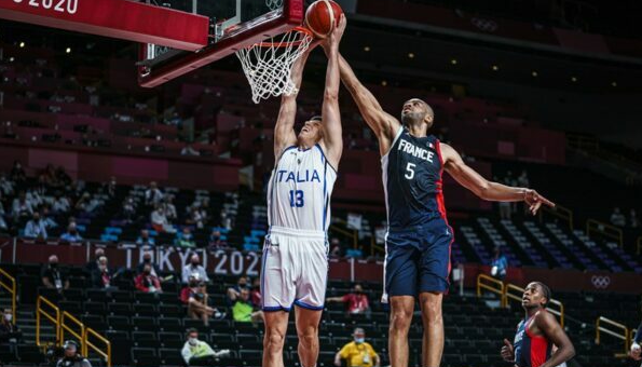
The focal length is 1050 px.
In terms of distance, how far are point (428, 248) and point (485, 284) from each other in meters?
20.9

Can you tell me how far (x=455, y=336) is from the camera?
2321 centimetres

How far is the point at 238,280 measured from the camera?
22.9 m

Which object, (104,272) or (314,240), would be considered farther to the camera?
(104,272)

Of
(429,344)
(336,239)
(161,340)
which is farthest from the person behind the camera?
(336,239)

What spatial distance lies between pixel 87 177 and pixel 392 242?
74.2 feet

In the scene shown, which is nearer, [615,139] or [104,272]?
[104,272]

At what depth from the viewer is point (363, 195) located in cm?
3389

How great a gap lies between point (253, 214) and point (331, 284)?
17.0ft

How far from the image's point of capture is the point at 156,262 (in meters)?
23.9

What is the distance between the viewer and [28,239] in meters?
23.3

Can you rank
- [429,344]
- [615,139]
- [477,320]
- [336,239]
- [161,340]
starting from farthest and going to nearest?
1. [615,139]
2. [336,239]
3. [477,320]
4. [161,340]
5. [429,344]

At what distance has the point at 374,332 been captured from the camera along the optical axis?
2196 cm

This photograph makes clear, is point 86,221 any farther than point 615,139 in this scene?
No

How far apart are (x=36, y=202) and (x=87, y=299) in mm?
5601

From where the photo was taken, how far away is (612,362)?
77.2 ft

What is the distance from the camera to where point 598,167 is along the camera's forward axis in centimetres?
4325

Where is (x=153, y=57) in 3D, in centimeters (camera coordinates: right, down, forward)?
(-179, -134, 1128)

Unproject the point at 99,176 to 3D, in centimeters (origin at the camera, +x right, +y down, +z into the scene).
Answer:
(-631, -20, 3013)

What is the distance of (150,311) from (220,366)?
3.06m

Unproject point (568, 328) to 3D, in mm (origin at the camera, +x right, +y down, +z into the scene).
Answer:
(6378, 3746, 27060)

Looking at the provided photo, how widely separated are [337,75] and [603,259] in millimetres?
26181

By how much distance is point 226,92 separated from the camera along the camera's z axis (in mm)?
37024
